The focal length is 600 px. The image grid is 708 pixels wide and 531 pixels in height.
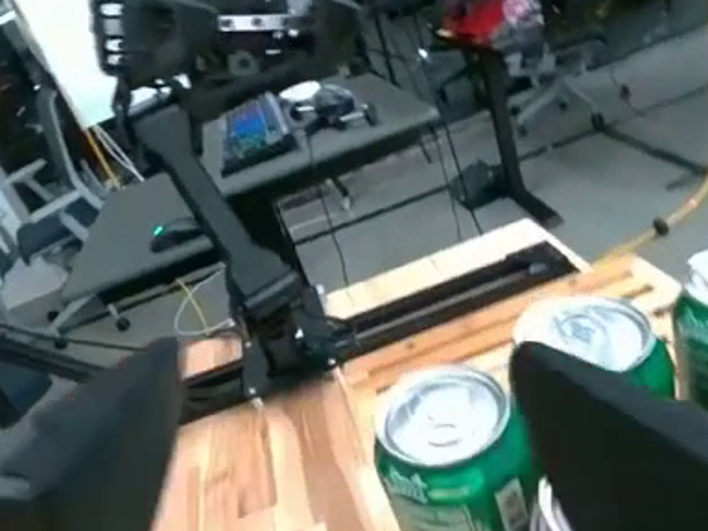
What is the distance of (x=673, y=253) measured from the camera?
2.167 m

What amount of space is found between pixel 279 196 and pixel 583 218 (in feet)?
5.850

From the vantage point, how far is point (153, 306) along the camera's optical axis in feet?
9.812

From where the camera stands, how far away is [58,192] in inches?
122.30

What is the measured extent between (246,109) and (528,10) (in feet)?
4.732

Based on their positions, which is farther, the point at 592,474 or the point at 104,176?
the point at 104,176

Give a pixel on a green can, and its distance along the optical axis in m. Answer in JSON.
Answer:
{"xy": [452, 452], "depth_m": 0.228}

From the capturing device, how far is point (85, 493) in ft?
0.216

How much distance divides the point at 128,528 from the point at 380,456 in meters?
0.178

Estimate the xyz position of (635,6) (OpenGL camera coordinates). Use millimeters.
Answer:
(995, 923, -2185)

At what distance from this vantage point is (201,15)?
322 mm

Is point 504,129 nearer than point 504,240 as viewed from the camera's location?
No

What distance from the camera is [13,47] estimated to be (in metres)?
3.116

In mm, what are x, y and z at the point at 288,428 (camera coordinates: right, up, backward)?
(-78, -192, -705)

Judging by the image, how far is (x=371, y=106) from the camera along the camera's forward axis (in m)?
1.221

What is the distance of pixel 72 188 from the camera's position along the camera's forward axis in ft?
9.259

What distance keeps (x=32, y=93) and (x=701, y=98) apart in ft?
11.750

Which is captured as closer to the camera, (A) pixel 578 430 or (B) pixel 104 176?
(A) pixel 578 430
